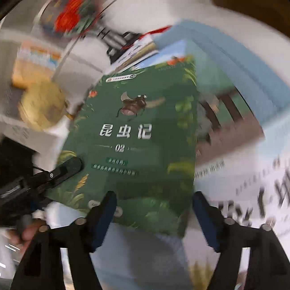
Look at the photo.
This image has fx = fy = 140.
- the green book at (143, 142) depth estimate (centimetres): 15.2
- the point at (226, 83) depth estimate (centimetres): 12.6
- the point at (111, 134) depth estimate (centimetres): 17.4
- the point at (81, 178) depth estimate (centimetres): 15.5
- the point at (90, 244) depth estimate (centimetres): 5.9
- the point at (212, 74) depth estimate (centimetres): 14.0
